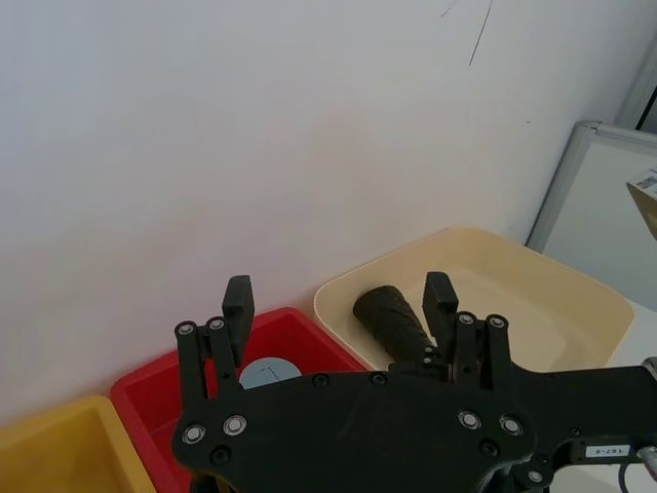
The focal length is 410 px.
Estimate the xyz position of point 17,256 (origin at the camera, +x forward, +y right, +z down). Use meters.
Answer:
(0.242, -0.188, 0.003)

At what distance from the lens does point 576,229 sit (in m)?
0.796

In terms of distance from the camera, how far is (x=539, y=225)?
84.7cm

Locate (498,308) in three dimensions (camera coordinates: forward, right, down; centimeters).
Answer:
(57.8, 24.2, 8.2)

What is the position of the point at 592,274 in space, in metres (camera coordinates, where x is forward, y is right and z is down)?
(0.795, 0.522, 0.047)

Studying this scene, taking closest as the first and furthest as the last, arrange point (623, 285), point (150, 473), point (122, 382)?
point (150, 473) → point (122, 382) → point (623, 285)

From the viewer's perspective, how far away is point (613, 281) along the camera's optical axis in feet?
2.530

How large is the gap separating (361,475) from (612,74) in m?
0.949

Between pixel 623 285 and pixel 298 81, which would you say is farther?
pixel 623 285

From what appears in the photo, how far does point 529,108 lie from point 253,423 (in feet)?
2.109

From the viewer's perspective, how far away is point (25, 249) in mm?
243

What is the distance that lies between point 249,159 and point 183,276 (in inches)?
4.29

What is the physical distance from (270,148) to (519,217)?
61.5 centimetres

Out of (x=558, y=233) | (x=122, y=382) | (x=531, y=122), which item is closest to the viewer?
(x=122, y=382)

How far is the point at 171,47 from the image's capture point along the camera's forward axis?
24.8 cm

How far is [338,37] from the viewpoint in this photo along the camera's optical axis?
0.323m

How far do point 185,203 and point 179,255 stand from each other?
0.043 metres

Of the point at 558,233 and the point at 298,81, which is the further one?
the point at 558,233

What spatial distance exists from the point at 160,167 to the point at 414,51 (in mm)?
262

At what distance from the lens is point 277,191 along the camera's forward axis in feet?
1.164

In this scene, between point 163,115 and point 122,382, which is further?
point 122,382

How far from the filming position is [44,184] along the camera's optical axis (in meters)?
0.235

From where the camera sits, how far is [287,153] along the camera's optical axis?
34.4 centimetres
